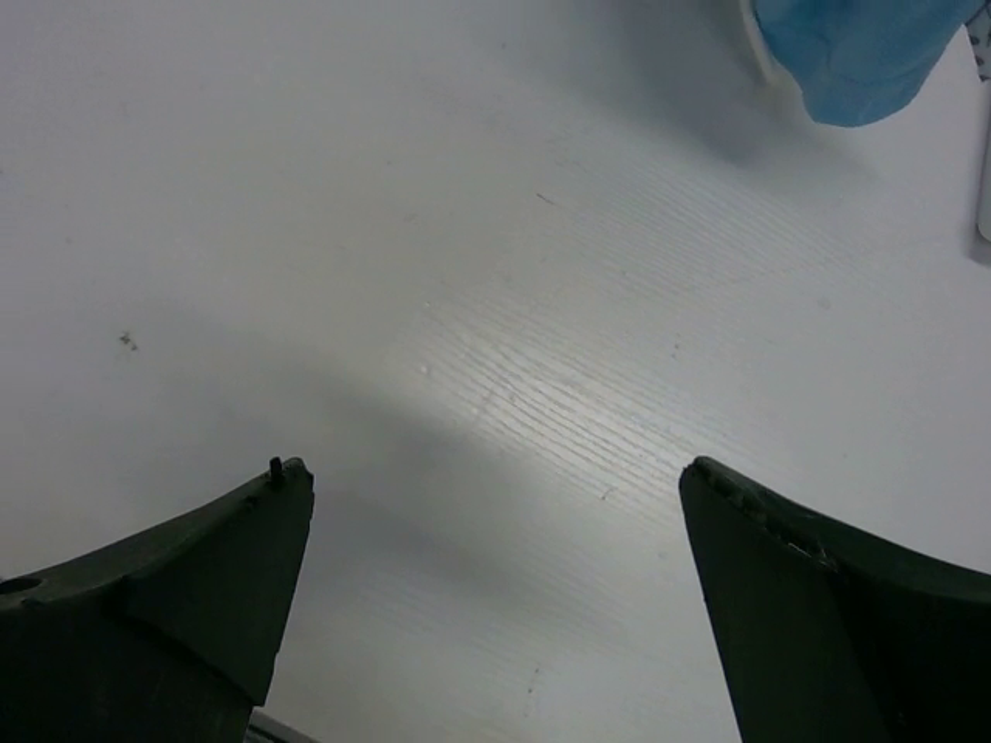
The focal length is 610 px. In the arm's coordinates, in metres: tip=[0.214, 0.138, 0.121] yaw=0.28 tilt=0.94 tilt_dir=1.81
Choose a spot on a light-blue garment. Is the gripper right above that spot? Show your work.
Light-blue garment: at (861, 58)
Where the gripper would land: (478, 454)
Gap right in the picture ≈ 0.145 m
Gap up in the picture ≈ 0.152 m
Picture right, in the arm's axes = (cos(yaw), sin(yaw)) = (cos(0.28), sin(0.28)) = (0.961, 0.276)
Picture up, in the arm's axes = (-sin(yaw), cos(yaw)) = (-0.276, 0.961)
Move = gap right · picture right + gap up · picture up = 0.145 · (0.961, 0.276) + 0.152 · (-0.276, 0.961) = (0.097, 0.186) m
Goal = tip + move = (0.214, 0.138) + (0.097, 0.186) = (0.311, 0.324) m
Length of the move = √(0.097² + 0.186²) = 0.210 m
Lined up (within 0.02 m)? 0.210 ≥ 0.02, so no
